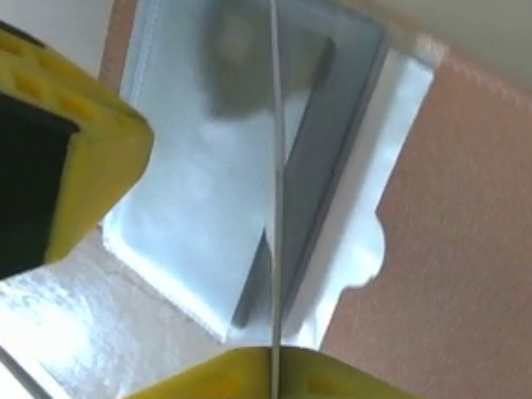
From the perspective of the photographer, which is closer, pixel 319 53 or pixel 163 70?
pixel 319 53

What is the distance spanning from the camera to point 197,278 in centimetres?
20.4

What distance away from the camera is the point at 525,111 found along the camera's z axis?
154mm

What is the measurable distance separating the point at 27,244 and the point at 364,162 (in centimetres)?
7.8

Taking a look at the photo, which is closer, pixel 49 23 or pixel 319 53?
pixel 319 53

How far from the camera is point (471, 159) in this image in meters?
0.157

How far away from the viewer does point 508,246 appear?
0.158 meters

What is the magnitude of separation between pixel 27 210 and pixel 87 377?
0.441 feet

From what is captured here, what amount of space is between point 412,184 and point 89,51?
0.121 meters

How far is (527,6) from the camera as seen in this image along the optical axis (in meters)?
0.149

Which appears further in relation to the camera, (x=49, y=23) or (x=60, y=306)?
(x=60, y=306)

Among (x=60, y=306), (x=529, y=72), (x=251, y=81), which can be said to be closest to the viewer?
(x=529, y=72)

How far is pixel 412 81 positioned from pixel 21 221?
0.298 ft

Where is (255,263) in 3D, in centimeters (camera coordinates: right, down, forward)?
(-0.3, 1.6, 19.2)

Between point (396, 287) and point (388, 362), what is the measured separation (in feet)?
0.062

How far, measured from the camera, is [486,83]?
0.511ft

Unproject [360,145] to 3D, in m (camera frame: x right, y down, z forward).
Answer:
(0.022, -0.013, 0.170)

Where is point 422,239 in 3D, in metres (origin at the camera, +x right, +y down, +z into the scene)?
(0.035, 0.008, 0.165)

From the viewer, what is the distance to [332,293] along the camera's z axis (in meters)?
0.185

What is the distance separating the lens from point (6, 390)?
0.316m

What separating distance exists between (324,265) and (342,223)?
0.040 ft

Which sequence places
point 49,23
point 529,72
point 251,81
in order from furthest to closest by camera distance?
1. point 49,23
2. point 251,81
3. point 529,72

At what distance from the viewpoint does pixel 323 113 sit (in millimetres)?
171
